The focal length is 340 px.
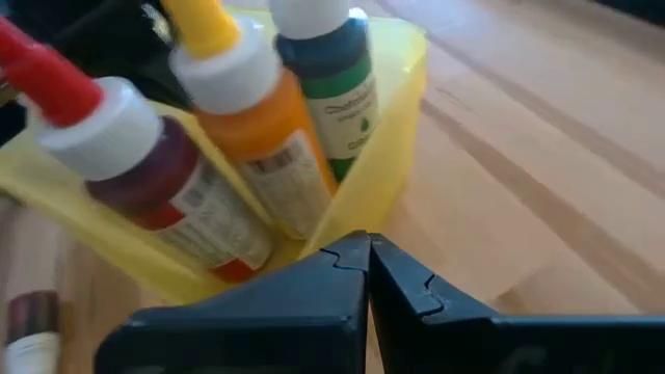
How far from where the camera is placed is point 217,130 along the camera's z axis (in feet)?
0.329

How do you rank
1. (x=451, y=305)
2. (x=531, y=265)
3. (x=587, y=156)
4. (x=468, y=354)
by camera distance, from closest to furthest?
1. (x=468, y=354)
2. (x=451, y=305)
3. (x=531, y=265)
4. (x=587, y=156)

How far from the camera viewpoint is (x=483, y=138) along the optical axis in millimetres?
176

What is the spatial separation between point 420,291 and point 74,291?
19.2 centimetres

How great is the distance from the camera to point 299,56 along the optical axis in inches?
4.49

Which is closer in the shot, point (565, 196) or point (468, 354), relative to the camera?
point (468, 354)

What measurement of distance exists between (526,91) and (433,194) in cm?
8.6

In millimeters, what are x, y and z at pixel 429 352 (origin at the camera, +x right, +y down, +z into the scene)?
(14, 26, 53)

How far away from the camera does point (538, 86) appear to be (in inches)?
7.40

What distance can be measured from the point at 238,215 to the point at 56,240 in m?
0.149

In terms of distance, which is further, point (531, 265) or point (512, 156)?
point (512, 156)

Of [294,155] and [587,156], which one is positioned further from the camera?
[587,156]

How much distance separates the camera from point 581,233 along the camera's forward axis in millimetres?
139

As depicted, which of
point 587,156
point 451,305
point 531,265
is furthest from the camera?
point 587,156

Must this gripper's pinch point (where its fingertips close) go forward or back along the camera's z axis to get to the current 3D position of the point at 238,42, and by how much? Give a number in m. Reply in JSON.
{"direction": "back", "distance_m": 0.019}

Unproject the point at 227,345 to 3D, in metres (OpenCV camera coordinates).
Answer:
(-0.012, 0.017, 0.035)

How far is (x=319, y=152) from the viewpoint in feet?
0.433

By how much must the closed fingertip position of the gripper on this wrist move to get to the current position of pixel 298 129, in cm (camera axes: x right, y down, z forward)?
(-2.4, -3.8, 0.3)

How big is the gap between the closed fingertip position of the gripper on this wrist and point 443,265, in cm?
5.1

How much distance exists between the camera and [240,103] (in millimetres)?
95

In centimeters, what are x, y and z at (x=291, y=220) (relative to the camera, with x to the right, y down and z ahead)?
(-2.0, 1.4, 14.3)

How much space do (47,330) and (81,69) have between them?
12.0 cm

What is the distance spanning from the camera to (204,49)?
0.088 m

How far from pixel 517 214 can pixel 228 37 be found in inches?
5.32

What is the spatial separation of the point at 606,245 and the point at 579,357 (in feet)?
0.418

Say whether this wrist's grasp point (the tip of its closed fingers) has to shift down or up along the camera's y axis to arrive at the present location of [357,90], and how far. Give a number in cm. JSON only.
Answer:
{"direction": "up", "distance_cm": 5.5}

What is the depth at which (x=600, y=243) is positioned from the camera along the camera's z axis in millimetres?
135
